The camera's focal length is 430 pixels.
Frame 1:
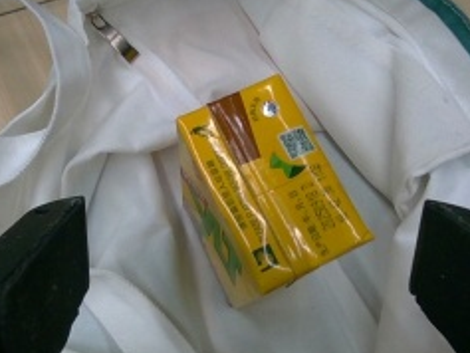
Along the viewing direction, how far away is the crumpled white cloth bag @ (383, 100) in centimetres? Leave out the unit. 24.8
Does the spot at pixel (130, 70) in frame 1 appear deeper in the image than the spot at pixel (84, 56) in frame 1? yes
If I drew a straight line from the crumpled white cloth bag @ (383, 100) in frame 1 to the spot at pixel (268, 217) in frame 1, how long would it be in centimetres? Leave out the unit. 14.7
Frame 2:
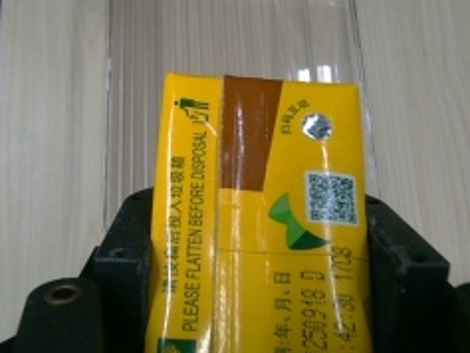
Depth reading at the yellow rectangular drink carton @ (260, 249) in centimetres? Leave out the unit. 8.1
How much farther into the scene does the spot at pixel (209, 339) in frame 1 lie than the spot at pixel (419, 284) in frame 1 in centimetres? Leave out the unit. 12.0
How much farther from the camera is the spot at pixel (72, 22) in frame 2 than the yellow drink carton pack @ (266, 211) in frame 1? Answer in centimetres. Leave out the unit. 19.6
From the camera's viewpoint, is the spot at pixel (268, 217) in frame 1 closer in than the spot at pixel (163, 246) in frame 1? yes
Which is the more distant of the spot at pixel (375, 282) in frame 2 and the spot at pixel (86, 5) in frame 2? spot at pixel (86, 5) in frame 2
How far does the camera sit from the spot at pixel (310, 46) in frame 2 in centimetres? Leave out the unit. 35.9
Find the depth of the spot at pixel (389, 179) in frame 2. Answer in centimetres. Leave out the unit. 34.1
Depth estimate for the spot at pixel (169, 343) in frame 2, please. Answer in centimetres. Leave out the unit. 7.5
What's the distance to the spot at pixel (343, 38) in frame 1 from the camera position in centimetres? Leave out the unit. 25.5
